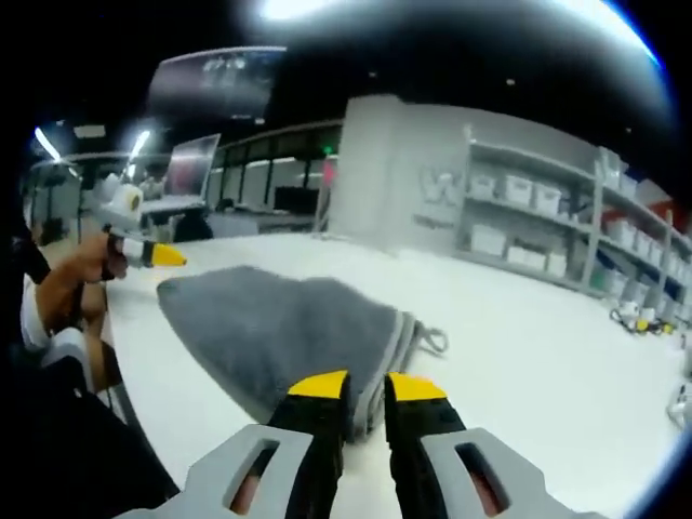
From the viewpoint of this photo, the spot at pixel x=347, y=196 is 2.86 m away.
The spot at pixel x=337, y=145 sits 3.43 m from the camera.
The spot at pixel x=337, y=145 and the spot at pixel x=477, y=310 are 3.76 m apart.
